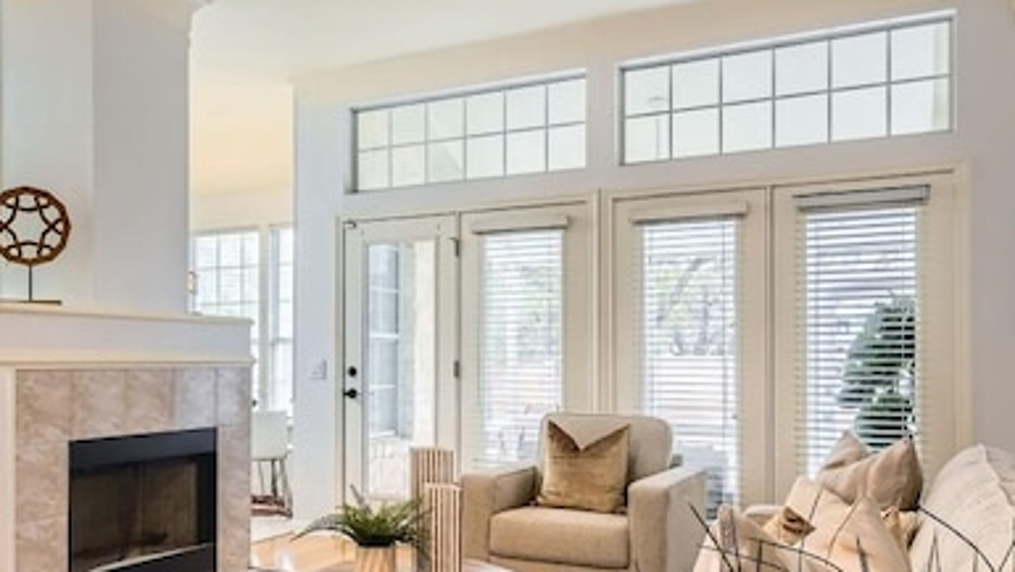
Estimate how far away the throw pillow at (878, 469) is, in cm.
297.7
